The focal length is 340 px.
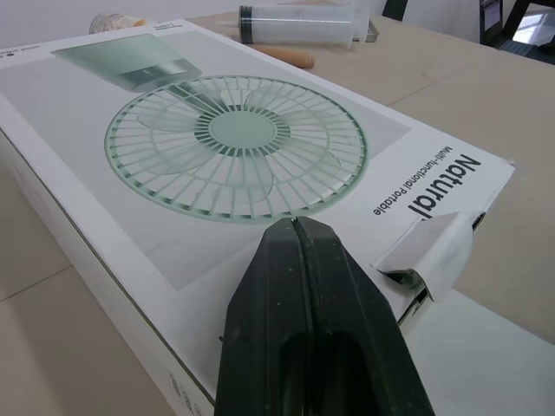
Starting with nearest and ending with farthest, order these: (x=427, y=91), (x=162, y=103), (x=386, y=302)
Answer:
1. (x=386, y=302)
2. (x=162, y=103)
3. (x=427, y=91)

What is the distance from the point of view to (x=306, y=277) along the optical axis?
68mm

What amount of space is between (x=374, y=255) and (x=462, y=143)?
8.4 centimetres

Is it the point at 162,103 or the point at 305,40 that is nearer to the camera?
the point at 162,103

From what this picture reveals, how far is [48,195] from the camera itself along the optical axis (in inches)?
4.77

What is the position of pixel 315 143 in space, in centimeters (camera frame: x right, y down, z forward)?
(1.5, -2.7, 14.5)

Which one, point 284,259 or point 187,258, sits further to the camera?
point 187,258

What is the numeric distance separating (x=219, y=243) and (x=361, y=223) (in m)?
0.05

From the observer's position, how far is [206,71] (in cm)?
19.2

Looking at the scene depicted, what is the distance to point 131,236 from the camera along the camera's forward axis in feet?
0.34

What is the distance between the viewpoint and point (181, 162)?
0.13 meters

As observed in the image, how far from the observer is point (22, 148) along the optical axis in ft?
0.43

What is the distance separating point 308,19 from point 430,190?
40.7cm

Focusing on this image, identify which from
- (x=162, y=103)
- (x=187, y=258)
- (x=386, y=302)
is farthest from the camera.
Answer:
(x=162, y=103)

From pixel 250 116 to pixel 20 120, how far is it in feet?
0.32

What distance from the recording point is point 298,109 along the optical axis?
6.52 inches

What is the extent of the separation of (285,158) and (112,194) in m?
0.06

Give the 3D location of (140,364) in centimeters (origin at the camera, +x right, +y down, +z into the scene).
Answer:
(-6.1, 7.0, 15.1)

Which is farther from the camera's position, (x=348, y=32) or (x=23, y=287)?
(x=348, y=32)

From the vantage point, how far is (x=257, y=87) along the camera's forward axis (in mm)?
181

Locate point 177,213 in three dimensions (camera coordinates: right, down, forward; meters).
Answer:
(-0.032, 0.002, 0.108)

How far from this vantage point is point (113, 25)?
1.119 feet

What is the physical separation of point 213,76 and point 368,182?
0.360ft
